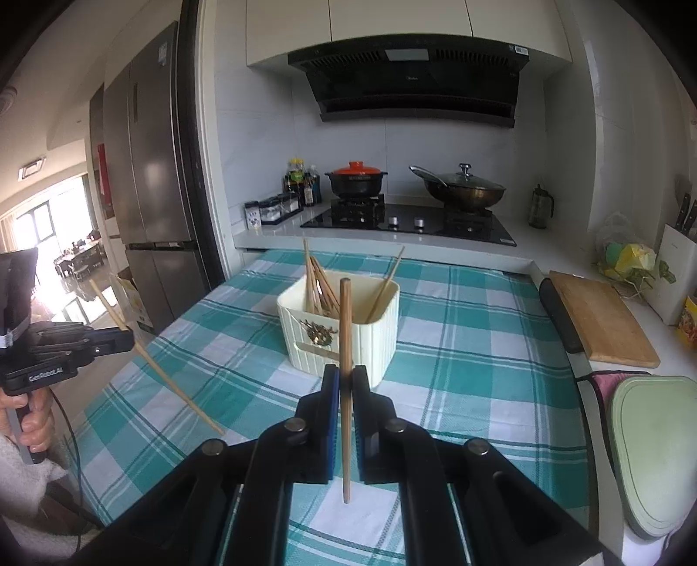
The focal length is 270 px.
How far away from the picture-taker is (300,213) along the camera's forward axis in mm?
1159

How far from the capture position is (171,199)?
0.893 metres

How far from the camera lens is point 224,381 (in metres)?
0.415

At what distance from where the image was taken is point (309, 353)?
0.400 m

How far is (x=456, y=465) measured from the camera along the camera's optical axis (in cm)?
6.4

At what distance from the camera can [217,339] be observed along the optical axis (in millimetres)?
512

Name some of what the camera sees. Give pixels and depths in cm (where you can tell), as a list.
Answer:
- green board (654, 453)
- fridge (148, 183): 90.1 cm
- box (373, 345): 34.8 cm

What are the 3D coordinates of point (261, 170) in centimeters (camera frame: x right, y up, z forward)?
(-35.9, 56.8, 103.1)

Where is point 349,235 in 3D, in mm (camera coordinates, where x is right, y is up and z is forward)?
(19, 207, 837)

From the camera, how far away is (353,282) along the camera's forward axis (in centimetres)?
44.8

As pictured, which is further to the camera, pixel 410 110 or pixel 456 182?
pixel 410 110

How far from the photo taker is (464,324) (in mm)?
505

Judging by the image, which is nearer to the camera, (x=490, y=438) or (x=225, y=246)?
(x=490, y=438)

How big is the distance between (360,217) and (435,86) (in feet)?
2.168

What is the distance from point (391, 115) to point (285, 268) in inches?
32.98

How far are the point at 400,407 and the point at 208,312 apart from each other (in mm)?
496

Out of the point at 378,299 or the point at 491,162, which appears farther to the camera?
the point at 491,162

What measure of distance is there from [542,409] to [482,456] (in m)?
0.380
